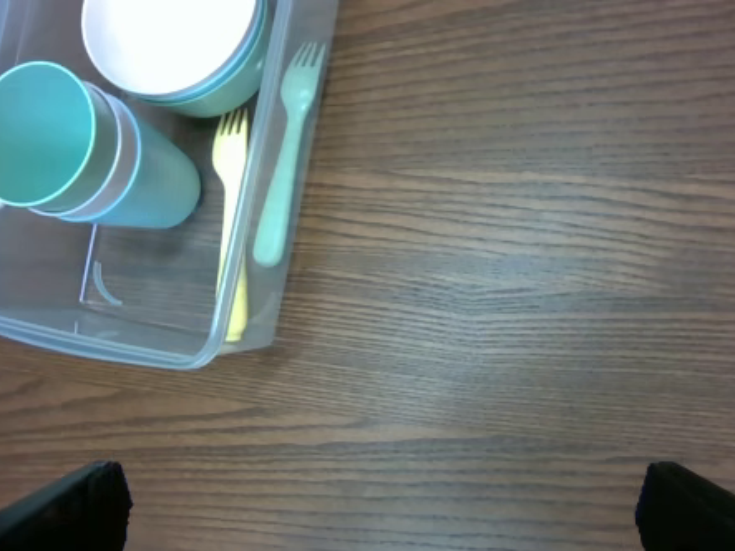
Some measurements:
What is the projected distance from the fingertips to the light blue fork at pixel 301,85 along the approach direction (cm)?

~26.6cm

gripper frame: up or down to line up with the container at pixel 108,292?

Down

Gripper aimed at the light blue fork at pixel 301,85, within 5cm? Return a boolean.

False

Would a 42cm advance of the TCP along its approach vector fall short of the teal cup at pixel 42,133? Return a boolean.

False

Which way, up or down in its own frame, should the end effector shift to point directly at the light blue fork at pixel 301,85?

Up

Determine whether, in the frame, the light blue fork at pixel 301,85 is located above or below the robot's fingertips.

Above

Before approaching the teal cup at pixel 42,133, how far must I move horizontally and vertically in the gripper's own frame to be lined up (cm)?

Left: 19.2cm, up: 2.9cm

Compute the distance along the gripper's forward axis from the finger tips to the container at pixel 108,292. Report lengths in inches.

~11.3in

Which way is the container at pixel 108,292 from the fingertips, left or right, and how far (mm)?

Left: 198mm

